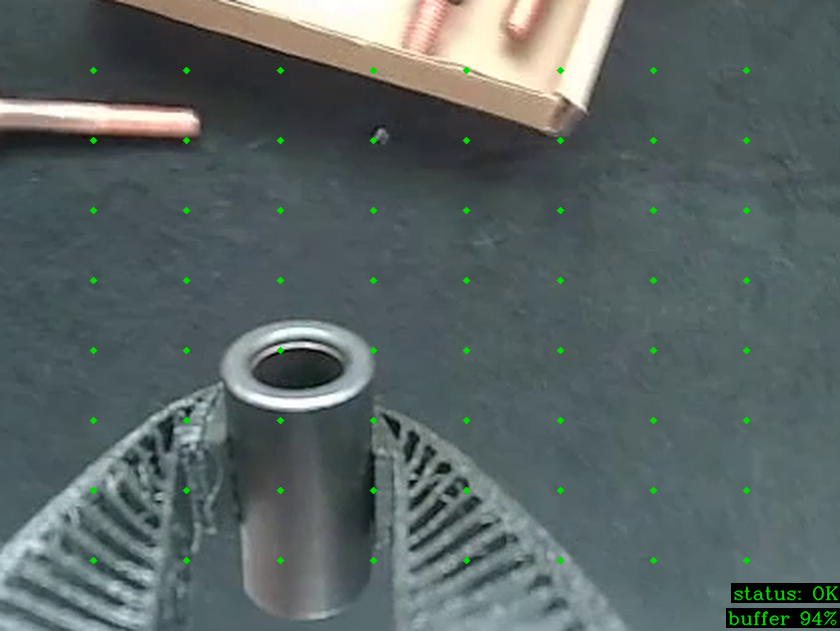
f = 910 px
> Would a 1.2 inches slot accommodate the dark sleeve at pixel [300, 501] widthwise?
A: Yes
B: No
A
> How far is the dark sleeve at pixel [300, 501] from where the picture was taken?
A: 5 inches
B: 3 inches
A
